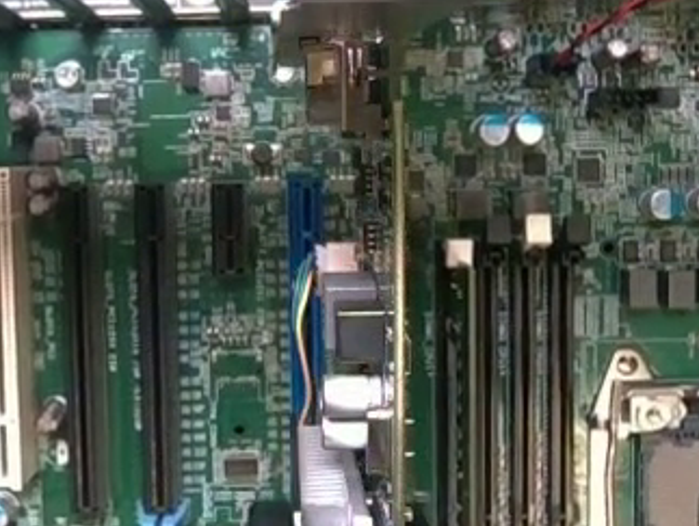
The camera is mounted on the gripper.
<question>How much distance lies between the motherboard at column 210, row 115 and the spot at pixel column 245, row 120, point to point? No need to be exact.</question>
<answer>1 centimetre</answer>
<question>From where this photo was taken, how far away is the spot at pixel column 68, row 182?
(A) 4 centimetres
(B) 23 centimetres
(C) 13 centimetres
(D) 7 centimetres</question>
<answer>B</answer>
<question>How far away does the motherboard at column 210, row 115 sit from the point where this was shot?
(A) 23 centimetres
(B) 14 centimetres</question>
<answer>A</answer>
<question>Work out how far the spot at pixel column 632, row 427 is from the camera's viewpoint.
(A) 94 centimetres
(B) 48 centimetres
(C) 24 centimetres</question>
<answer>C</answer>
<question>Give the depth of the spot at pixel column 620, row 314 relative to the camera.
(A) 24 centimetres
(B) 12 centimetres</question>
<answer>A</answer>
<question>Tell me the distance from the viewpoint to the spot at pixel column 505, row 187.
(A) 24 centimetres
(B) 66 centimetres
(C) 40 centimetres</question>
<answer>A</answer>
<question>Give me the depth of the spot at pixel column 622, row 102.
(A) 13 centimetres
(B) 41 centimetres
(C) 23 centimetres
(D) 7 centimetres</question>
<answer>C</answer>
